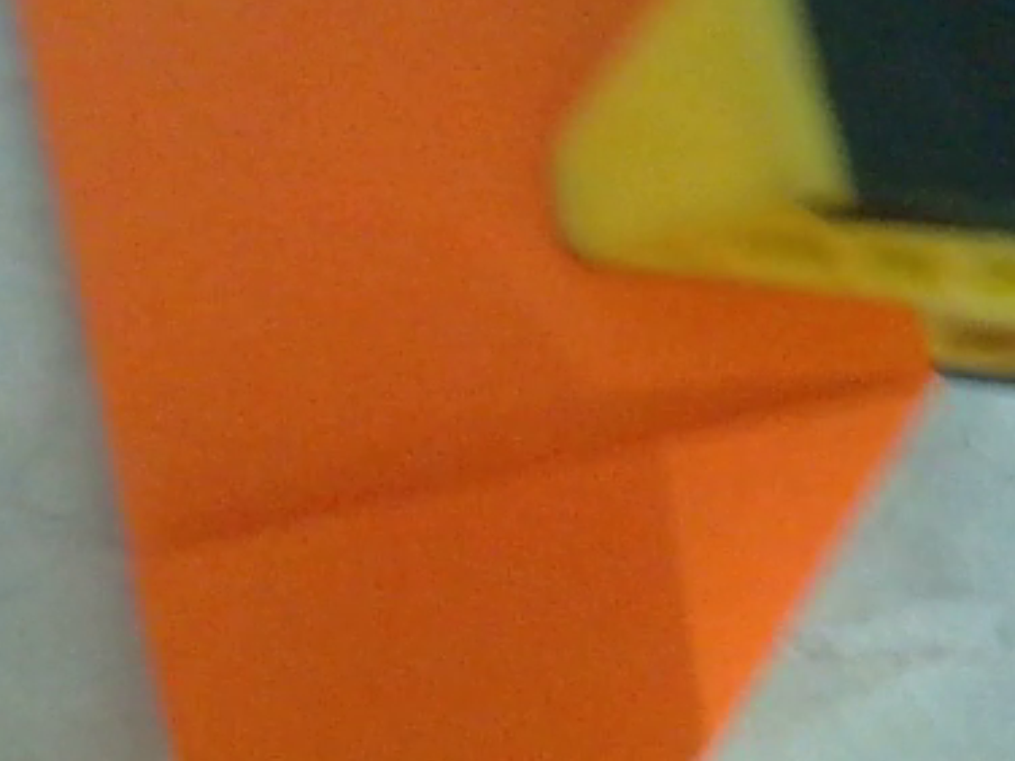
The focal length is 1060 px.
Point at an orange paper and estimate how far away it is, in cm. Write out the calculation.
Location: (487, 508)
Edge pixels: (122, 490), (909, 326)
Size in pixels = sqrt((909 - 122)^2 + (490 - 326)^2) = 804 px
Physical size ≈ 9.3 cm
Depth = focal length * physical size / size in pixels = 1060 * 9.3 / 804 = 12.3 cm
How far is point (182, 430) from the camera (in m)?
0.128
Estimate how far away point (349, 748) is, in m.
0.118
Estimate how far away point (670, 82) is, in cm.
11.3
